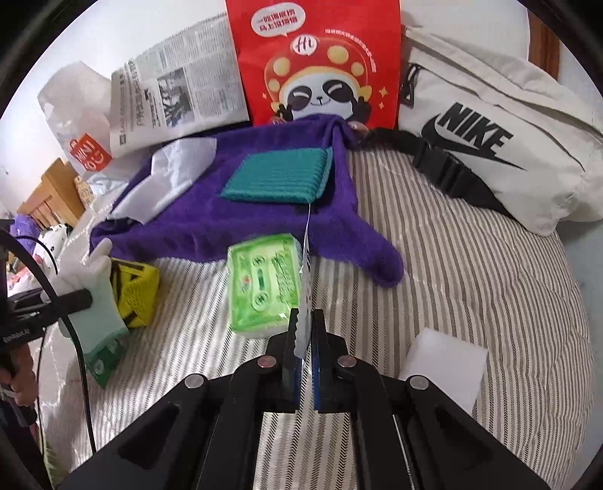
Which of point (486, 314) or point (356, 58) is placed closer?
point (486, 314)

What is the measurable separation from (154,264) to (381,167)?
30.0 cm

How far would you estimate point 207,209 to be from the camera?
251mm

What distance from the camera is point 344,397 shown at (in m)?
0.066

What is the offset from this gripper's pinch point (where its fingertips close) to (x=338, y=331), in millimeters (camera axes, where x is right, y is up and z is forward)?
(22, -18, 32)

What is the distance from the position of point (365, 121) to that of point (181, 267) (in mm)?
309

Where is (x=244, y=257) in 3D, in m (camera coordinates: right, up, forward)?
(-0.050, -0.001, 0.181)

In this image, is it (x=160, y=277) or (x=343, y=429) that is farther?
(x=160, y=277)

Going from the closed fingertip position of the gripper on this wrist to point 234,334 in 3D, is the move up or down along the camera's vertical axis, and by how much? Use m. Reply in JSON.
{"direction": "down", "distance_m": 0.025}

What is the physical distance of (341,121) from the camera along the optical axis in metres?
0.271

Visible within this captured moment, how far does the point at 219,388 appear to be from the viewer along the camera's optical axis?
0.067 meters

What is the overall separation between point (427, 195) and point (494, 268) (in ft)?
0.368

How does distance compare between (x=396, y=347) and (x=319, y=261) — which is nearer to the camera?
(x=396, y=347)

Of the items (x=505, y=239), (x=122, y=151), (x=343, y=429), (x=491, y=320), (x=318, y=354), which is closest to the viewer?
(x=318, y=354)

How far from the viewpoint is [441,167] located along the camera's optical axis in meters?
0.221

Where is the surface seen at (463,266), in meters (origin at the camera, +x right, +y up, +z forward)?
(0.143, -0.009, 0.177)

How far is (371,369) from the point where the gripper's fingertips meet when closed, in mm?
60

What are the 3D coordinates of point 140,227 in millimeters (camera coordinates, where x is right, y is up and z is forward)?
(-223, 38, 253)

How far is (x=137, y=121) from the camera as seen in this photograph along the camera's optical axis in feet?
0.920

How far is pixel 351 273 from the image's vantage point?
0.613ft

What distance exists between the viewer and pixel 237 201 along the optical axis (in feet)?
0.819

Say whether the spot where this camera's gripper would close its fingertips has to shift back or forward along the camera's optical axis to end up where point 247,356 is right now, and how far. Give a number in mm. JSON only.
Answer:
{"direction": "forward", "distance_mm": 28}

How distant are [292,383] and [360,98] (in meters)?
0.336

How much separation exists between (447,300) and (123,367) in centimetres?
29.9

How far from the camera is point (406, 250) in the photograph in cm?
19.5

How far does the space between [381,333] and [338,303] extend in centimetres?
4.0

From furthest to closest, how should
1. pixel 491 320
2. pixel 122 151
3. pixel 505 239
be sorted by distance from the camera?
pixel 122 151 > pixel 505 239 > pixel 491 320
